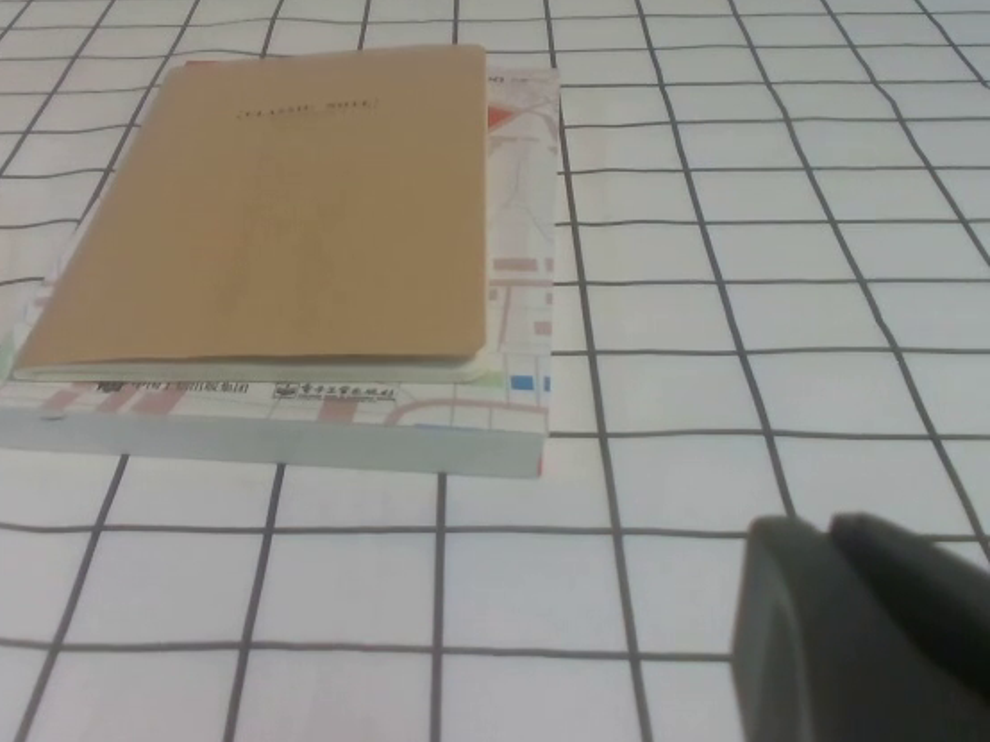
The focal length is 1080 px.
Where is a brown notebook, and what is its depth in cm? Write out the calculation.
Position in the image: (288, 227)
Edge pixels: (97, 213), (485, 213)
Size in pixels = 485 - 97 = 388 px
Physical size ≈ 14.0 cm
Distance = focal length * physical size / size in pixels = 1080 * 14.0 / 388 = 39.0 cm
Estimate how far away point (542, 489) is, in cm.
30.9
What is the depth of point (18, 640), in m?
0.28
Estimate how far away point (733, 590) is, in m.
0.28
